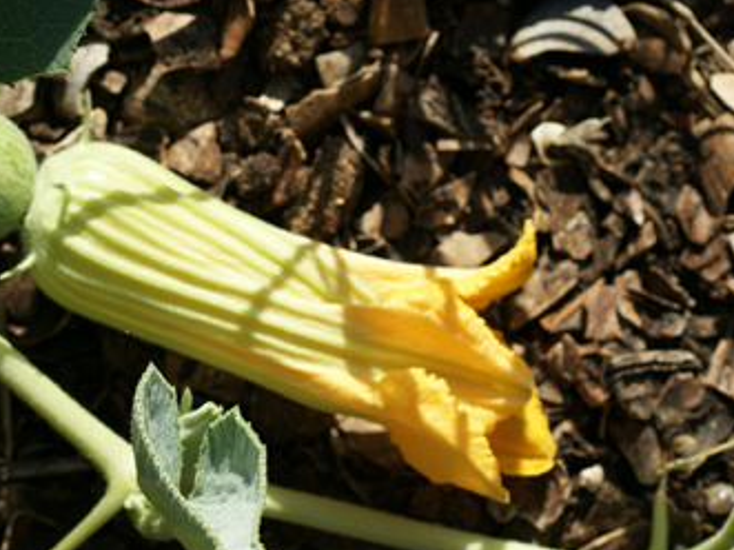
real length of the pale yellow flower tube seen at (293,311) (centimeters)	9.7
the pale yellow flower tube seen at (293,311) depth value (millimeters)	297
